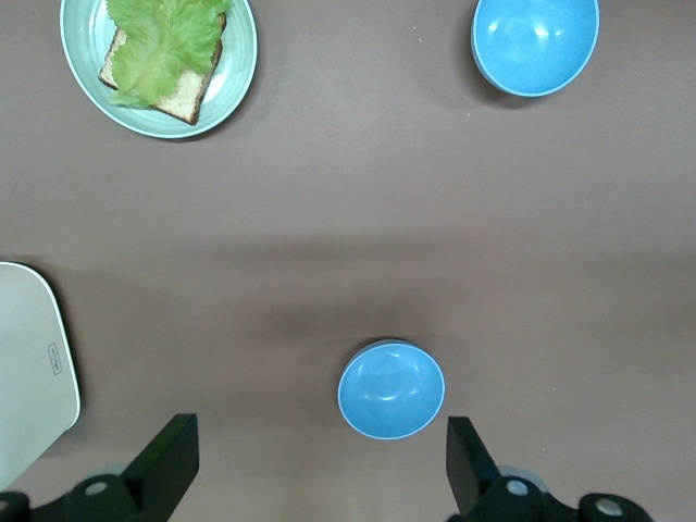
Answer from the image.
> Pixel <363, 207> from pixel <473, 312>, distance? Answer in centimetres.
Approximately 20.3 cm
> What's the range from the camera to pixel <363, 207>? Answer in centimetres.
Approximately 52.0 cm
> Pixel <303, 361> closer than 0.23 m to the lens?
No
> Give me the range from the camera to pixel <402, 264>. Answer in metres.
Approximately 0.540 m
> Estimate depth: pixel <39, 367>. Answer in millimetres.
Approximately 473 mm
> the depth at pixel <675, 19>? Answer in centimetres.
Approximately 49.0 cm
